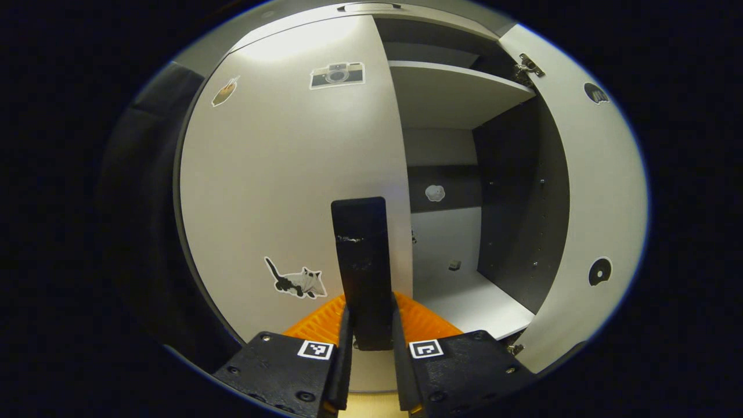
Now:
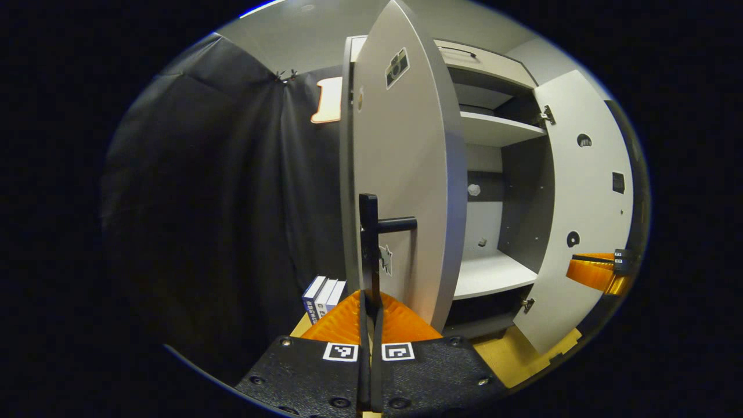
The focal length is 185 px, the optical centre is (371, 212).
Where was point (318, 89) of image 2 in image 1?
hidden
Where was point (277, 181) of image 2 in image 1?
hidden
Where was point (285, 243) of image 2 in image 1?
hidden
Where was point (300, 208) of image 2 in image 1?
hidden
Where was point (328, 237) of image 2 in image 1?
hidden
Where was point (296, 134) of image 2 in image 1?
hidden
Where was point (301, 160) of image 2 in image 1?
hidden
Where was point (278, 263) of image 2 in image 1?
hidden
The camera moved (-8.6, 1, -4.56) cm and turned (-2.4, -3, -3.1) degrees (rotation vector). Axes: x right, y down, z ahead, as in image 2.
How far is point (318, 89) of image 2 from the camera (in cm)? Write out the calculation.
Match in image 1: hidden, so can't triangulate
Depth by eye ≈ 26.0 cm
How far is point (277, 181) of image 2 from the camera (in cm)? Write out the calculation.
Match in image 1: hidden, so can't triangulate
Depth by eye ≈ 28.1 cm
